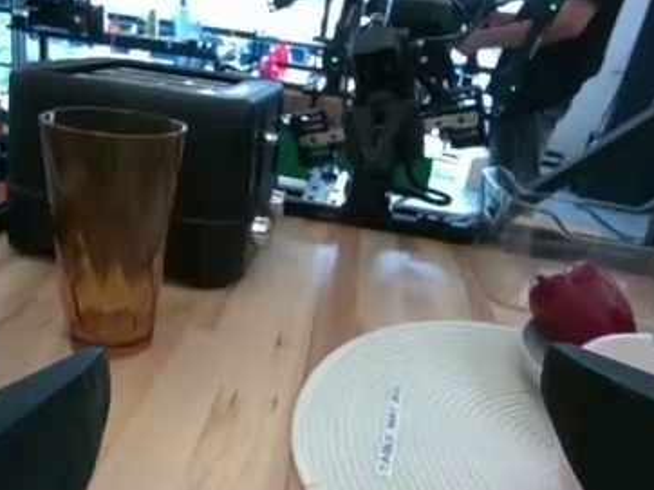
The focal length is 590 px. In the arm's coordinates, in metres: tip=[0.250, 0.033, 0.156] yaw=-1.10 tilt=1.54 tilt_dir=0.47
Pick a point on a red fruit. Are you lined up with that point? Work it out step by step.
Red fruit: at (580, 308)
Spot straight below the gripper: below the image
Gap right in the image ~ 0.243 m
Gap up in the image ~ 0.316 m
Image right, in the arm's axes = (cos(yaw), sin(yaw)) = (cos(-1.10), sin(-1.10)) = (0.454, -0.891)
Image up, in the arm's axes = (-sin(yaw), cos(yaw)) = (0.891, 0.454)
Move = gap right * image right + gap up * image up = 0.243 * (0.454, -0.891) + 0.316 * (0.891, 0.454) = (0.392, -0.073) m
Goal = tip + move = (0.250, 0.033) + (0.392, -0.073) = (0.642, -0.040) m
Distance to move = sqrt(0.392**2 + (-0.073)**2) = 0.399 m
Lined up (within 0.02 m)? 0.399 >= 0.02, so no
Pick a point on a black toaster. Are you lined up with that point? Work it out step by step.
Black toaster: at (226, 103)
Spot straight below the gripper: below the image
Gap right in the image ~ -0.053 m
Gap up in the image ~ 0.410 m
Image right, in the arm's axes = (cos(yaw), sin(yaw)) = (cos(-1.10), sin(-1.10)) = (0.454, -0.891)
Image up, in the arm's axes = (-sin(yaw), cos(yaw)) = (0.891, 0.454)
Move = gap right * image right + gap up * image up = -0.053 * (0.454, -0.891) + 0.410 * (0.891, 0.454) = (0.341, 0.233) m
Goal = tip + move = (0.250, 0.033) + (0.341, 0.233) = (0.591, 0.266) m
Distance to move = sqrt(0.341**2 + 0.233**2) = 0.413 m
Lined up (within 0.02 m)? 0.413 >= 0.02, so no
